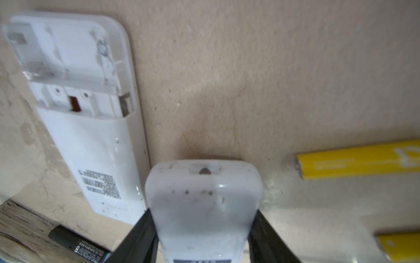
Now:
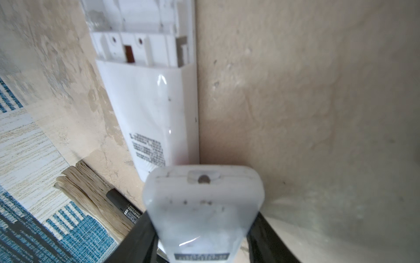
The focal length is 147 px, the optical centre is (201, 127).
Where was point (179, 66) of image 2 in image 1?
[124, 116]
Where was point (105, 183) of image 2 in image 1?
[46, 221]
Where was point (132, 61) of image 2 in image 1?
[78, 110]
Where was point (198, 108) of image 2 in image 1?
[146, 142]
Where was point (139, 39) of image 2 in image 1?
[84, 93]
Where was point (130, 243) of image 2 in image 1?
on the gripper
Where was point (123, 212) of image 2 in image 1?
[73, 250]
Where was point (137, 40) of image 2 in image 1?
[82, 94]
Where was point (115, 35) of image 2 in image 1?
[59, 87]
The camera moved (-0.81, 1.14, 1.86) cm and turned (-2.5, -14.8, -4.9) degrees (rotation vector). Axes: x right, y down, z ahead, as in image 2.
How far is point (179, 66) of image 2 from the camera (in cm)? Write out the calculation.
Same point in image 1: (124, 116)
Lens distortion: small, but non-square pixels can throw off triangulation
Estimated depth ≈ 5.5 cm
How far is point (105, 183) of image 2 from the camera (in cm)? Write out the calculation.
Same point in image 1: (46, 221)
Lens distortion: small, but non-square pixels can throw off triangulation
Estimated depth ≈ 25.2 cm
